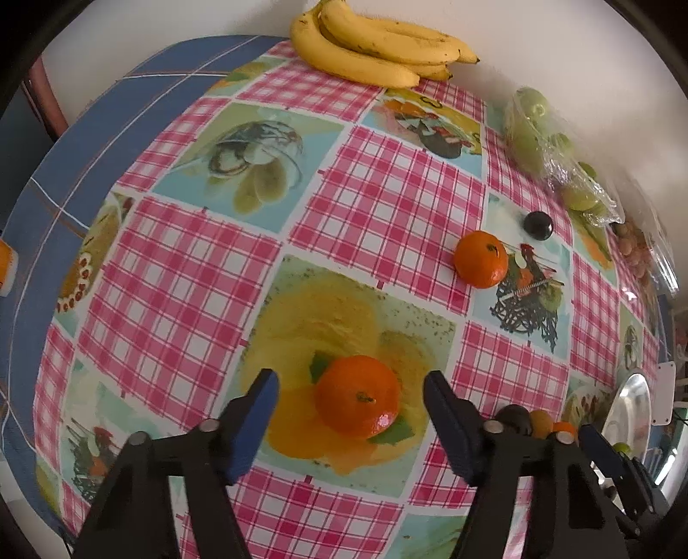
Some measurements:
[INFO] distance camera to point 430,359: 15 centimeters.
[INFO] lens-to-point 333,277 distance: 15 centimeters.
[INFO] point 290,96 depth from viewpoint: 19 centimeters.
